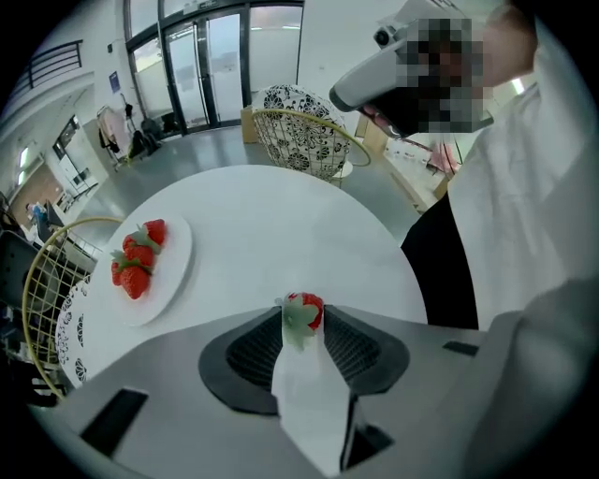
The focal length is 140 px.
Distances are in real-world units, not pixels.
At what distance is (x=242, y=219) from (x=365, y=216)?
16.8cm

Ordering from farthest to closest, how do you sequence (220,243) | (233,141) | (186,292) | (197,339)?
(233,141)
(220,243)
(186,292)
(197,339)

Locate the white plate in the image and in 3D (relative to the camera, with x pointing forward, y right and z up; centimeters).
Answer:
(172,272), at (11.6, -13.4, -3.7)

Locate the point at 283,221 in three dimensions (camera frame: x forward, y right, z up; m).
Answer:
(0.176, -0.022, 0.021)

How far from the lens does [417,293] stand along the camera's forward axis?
0.419ft

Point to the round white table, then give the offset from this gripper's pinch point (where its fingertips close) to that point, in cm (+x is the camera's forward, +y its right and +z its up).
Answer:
(280,216), offset (7.0, -3.4, 8.1)

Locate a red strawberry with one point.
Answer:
(306, 308)

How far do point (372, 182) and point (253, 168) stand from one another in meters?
1.838

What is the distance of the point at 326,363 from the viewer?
92mm

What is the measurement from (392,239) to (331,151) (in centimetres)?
37.0

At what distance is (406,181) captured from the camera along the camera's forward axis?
1863 mm

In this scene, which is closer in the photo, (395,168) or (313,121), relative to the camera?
(313,121)

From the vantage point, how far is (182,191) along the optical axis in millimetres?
200

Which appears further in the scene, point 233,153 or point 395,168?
point 395,168

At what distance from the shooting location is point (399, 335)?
104mm

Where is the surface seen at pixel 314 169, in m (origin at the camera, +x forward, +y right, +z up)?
(0.512, 0.051, 0.261)

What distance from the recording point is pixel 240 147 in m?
1.821

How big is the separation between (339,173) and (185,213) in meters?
0.514

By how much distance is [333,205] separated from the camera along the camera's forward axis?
19.9 cm

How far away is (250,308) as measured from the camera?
0.115 m
